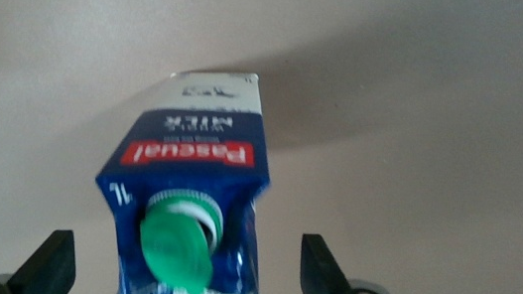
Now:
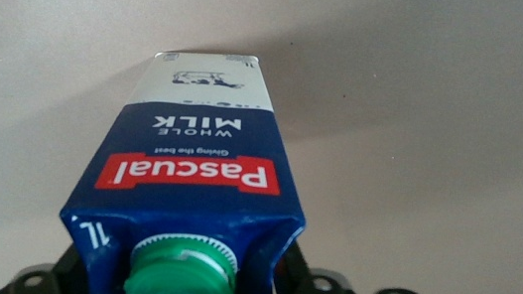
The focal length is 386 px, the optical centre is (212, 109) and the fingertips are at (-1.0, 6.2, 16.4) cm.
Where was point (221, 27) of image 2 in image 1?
[226, 49]
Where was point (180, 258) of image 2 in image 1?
[179, 205]
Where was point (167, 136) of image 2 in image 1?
[174, 131]
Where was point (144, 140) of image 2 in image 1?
[156, 133]
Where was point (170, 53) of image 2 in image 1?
[182, 73]
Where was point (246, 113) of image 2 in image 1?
[238, 115]
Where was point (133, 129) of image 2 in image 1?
[149, 125]
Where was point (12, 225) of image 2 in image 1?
[49, 228]
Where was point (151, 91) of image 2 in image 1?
[164, 101]
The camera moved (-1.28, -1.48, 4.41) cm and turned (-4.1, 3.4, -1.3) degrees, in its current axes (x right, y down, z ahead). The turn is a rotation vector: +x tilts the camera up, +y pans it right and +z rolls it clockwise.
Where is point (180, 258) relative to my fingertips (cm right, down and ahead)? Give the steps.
Same point in image 1: (179, 205)
Lens distortion: small
Corrected for the turn = (179, 205) rotated by (4.1, -3.4, 1.3) degrees = (155, 176)
Parallax in y = 176 - 258 = -82 px
Pixels from centre = 176 - 109 = 67 px
Depth = (focal length * move down - pixels from centre * move ahead) / parallax = (386 * (-1.48) - 67 * 4.41) / (-82) = (-571.28 - 295.47) / (-82) = -866.75 / (-82) = 10.6 cm
Right of the camera = (x - centre x) * depth / focal length = (180 - 212) * 10.6 / 386 = -0.9 cm
Down from the camera = (y - centre y) * depth / focal length = (258 - 109) * 10.6 / 386 = 4.1 cm
Offset = (right, down, depth) - fingertips = (-0.9, 4.1, 10.6) - (-1.0, 6.2, 16.4) = (0.1, -2.1, -5.8) cm
If I closed now, would that point be between the fingertips? no
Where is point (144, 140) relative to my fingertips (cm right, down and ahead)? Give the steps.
Same point in image 1: (156, 133)
Lens distortion: small
Corrected for the turn = (156, 133) rotated by (4.1, -3.4, 1.3) degrees = (132, 104)
Parallax in y = 104 - 140 = -36 px
Pixels from centre = 104 - 109 = -5 px
Depth = (focal length * move down - pixels from centre * move ahead) / parallax = (386 * (-1.48) - (-5) * 4.41) / (-36) = (-571.28 - (-22.05)) / (-36) = -549.23 / (-36) = 15.3 cm
Right of the camera = (x - centre x) * depth / focal length = (144 - 212) * 15.3 / 386 = -2.7 cm
Down from the camera = (y - centre y) * depth / focal length = (140 - 109) * 15.3 / 386 = 1.2 cm
Offset = (right, down, depth) - fingertips = (-2.7, 1.2, 15.3) - (-1.0, 6.2, 16.4) = (-1.7, -5.0, -1.1) cm
If I closed now, would that point be between the fingertips? no
